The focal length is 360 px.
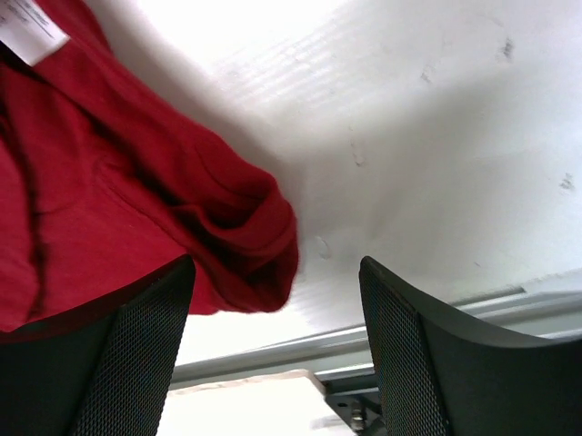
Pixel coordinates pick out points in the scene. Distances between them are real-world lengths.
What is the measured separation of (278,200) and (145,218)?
0.055m

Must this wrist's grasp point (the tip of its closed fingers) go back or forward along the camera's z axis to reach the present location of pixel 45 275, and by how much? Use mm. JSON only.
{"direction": "forward", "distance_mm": 27}

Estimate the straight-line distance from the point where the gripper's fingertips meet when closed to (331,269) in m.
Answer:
0.029

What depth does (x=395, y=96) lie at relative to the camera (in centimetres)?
11.0

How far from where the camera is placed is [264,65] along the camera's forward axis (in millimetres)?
109

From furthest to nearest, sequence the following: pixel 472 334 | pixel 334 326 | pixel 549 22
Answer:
pixel 334 326
pixel 549 22
pixel 472 334

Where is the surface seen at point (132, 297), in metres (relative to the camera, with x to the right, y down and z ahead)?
(-0.044, 0.020, 0.097)

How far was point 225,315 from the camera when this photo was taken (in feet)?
0.642

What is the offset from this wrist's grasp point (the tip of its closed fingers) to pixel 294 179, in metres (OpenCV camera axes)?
(0.007, -0.033, -0.015)

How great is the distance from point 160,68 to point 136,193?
45mm

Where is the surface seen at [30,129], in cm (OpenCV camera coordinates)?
(-9.1, -3.3, 12.3)

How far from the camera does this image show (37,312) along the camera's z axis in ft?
0.635

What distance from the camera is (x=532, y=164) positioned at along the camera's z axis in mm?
120

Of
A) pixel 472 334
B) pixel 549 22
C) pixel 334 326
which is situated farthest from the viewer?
pixel 334 326

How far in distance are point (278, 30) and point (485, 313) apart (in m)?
0.157

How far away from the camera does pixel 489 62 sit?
0.331 feet

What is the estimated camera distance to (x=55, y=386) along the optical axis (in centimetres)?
6.2

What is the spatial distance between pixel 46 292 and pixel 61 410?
0.147 metres

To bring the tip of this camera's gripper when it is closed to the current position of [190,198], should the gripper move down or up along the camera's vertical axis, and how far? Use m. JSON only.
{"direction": "up", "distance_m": 0.026}

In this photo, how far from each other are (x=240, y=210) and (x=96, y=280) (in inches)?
3.80

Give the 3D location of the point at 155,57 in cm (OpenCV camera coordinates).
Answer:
(-4.3, -5.2, 11.1)

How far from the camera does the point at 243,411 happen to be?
10.23 inches

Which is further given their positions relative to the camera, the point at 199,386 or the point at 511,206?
the point at 199,386

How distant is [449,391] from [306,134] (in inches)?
3.44

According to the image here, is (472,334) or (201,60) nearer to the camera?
(472,334)

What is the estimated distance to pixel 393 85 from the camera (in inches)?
4.27

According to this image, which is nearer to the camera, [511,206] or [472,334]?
[472,334]
